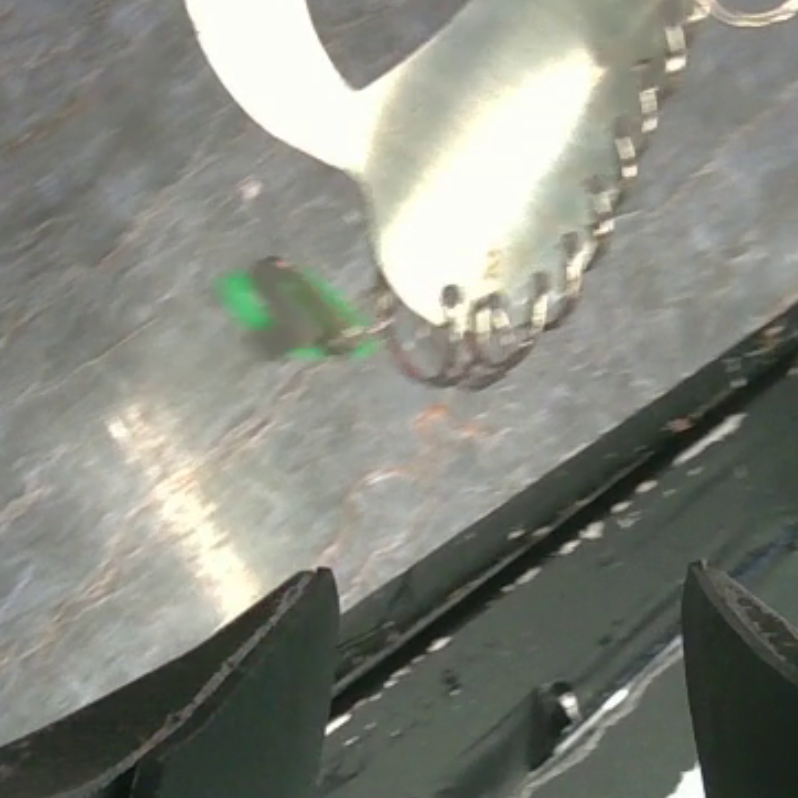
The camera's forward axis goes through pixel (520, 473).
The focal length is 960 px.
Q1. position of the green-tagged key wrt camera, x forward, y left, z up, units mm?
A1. (280, 70, 48)

